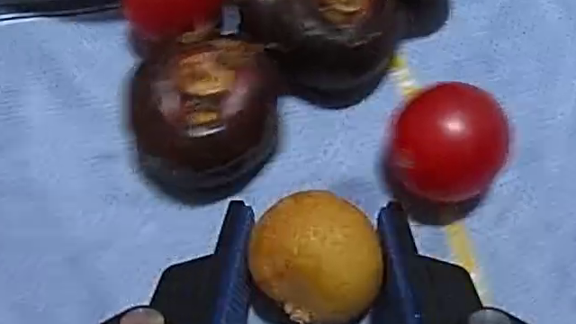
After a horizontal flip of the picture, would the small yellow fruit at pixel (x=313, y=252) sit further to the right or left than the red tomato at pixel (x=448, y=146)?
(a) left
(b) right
(b) right
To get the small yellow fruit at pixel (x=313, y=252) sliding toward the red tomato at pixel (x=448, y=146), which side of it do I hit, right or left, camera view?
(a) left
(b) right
(a) left
